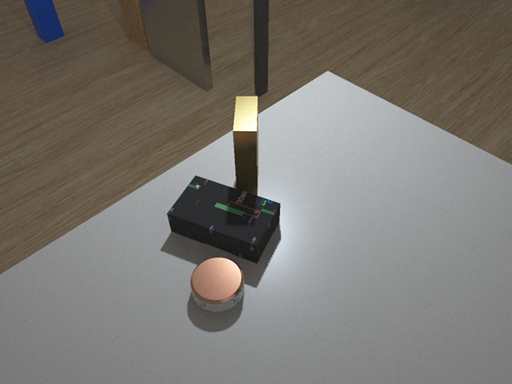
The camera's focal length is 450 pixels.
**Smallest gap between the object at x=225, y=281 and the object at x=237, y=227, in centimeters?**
2.8

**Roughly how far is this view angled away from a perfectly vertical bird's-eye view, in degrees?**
42

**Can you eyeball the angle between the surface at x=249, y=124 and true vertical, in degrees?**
90

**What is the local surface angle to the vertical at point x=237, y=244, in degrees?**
0

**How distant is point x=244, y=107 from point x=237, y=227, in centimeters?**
20.9

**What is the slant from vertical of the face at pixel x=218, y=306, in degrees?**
1

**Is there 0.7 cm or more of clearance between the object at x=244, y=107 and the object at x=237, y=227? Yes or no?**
Yes

